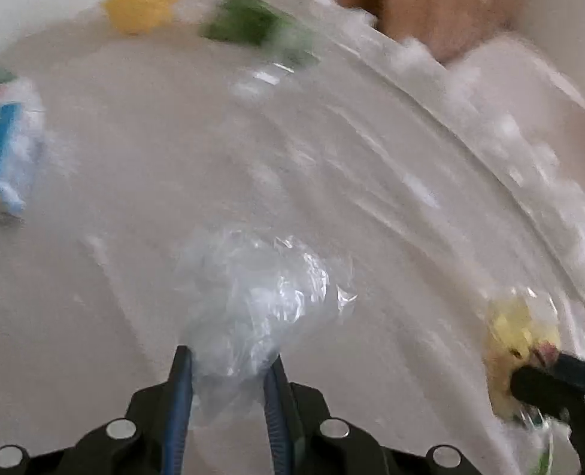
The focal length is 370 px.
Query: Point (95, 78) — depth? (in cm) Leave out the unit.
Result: 26.5
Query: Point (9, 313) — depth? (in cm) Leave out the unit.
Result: 16.8
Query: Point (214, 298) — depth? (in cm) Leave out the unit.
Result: 11.9
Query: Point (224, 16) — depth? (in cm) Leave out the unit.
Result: 30.4
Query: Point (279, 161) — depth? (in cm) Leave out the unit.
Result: 24.8
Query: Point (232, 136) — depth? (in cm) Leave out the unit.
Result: 25.3
